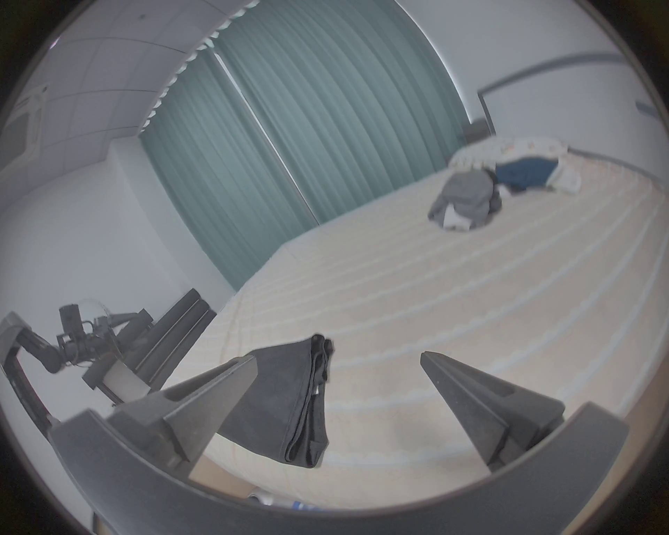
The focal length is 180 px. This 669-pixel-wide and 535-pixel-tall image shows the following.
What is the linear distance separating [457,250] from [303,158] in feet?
5.080

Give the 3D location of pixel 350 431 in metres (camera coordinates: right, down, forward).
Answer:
(0.022, 0.215, 0.188)

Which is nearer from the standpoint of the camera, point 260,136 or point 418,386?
point 418,386

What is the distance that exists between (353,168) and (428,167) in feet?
2.196

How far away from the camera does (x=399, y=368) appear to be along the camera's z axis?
237 millimetres

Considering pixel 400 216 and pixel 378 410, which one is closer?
pixel 378 410

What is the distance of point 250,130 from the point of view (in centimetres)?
135.1

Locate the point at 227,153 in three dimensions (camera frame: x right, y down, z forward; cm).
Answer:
(-109.2, -117.0, 149.0)

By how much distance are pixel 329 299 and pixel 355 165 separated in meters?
1.389

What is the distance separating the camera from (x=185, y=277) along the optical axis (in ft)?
6.000

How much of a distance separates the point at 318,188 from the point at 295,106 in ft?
2.552

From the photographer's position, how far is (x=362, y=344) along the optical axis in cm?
31.0

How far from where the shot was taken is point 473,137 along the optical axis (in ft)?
3.484

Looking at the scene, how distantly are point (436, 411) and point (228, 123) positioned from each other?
2295mm

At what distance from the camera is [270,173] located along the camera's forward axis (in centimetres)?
155.7

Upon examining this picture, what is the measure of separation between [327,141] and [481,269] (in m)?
1.570

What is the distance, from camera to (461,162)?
936 mm

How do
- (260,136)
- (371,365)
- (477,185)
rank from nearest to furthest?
(371,365) → (477,185) → (260,136)

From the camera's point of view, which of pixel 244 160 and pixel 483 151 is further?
pixel 244 160

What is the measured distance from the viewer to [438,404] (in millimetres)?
167

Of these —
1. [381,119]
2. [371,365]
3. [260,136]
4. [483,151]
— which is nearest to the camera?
[371,365]

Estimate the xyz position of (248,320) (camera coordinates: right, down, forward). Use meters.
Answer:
(-0.317, 0.194, 0.618)

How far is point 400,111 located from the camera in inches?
45.17
